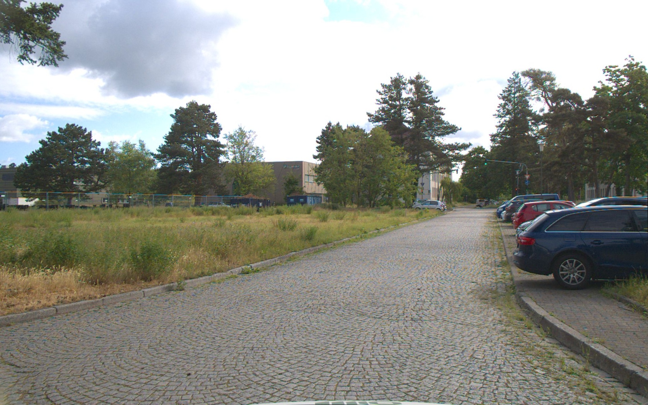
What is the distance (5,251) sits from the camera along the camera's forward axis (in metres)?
11.8

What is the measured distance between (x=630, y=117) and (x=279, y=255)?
225ft

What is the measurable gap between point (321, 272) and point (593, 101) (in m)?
58.8

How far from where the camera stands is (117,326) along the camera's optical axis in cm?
681

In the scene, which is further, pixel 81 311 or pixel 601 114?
pixel 601 114

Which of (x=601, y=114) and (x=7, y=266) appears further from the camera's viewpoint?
(x=601, y=114)

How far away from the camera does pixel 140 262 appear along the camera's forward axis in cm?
1044

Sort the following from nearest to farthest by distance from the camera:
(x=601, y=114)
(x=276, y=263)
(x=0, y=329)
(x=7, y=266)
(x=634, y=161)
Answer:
(x=0, y=329), (x=7, y=266), (x=276, y=263), (x=601, y=114), (x=634, y=161)

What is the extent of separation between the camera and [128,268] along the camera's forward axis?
10.8 m

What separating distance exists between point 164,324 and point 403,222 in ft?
102

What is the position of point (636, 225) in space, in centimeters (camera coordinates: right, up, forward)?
(538, -45, 955)

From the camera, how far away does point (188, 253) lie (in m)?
12.5

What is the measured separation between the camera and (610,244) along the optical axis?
9617 millimetres

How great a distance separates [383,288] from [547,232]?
3.22 m

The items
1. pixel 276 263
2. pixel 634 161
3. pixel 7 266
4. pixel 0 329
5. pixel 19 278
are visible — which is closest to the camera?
pixel 0 329

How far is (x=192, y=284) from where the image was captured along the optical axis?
1074cm

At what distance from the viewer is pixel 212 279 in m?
11.4

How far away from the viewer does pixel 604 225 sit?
9.76m

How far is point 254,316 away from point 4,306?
3539mm

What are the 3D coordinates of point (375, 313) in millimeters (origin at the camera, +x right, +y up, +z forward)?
(654, -1534, 7649)

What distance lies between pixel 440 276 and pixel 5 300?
25.9 feet

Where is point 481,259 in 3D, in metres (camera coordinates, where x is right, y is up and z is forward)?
(4.11, -1.55, 14.78)

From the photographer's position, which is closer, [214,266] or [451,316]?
[451,316]
